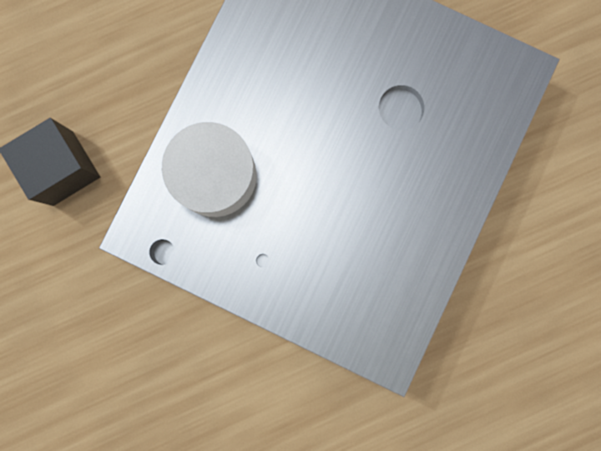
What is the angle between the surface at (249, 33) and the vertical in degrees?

90

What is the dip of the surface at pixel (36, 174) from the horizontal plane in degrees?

0

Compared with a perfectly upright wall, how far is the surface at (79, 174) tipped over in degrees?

0

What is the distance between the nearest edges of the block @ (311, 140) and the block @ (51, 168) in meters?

0.028

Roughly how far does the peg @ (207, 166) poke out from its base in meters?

0.024

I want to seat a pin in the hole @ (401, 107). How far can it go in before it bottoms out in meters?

0.007

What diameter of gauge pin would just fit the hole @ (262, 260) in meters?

0.007

